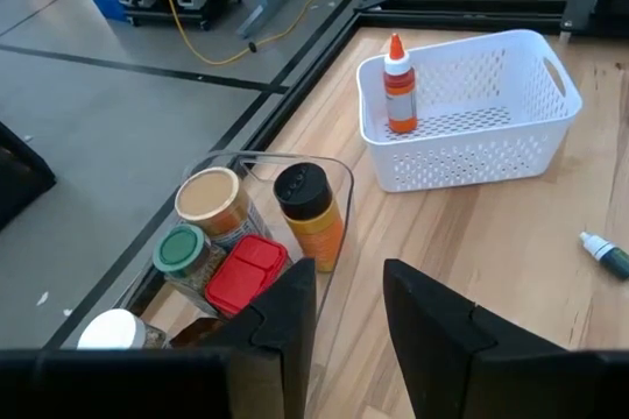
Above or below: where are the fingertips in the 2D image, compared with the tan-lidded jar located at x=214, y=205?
In the 2D image, the fingertips are below the tan-lidded jar located at x=214, y=205.

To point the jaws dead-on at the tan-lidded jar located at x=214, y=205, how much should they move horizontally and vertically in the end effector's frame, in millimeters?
The alignment correction needed for the tan-lidded jar located at x=214, y=205 in the gripper's frame is 95 millimetres to the left and 44 millimetres down.

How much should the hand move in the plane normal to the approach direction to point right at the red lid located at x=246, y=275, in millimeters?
To center the red lid located at x=246, y=275 on the tool axis, the gripper moves 66 millimetres to the left and 91 millimetres down.

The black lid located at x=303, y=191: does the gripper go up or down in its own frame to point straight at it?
In gripper coordinates, pointing straight at the black lid located at x=303, y=191 requires the gripper to move down.

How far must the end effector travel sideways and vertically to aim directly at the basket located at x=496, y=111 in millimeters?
Go 204 millimetres to the right and 16 millimetres up.

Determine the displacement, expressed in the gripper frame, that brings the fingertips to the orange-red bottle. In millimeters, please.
The move is 75 millimetres to the right, 64 millimetres up and 330 millimetres forward.

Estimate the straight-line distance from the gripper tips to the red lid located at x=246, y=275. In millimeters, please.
199 millimetres.

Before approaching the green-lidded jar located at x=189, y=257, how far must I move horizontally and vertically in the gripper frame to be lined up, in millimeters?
The in-plane displacement from the gripper axis to the green-lidded jar located at x=189, y=257 amounts to 109 millimetres to the left and 75 millimetres down.

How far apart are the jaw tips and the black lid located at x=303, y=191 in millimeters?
190 millimetres away.

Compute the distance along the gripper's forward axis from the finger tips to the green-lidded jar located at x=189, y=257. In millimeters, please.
162 millimetres.

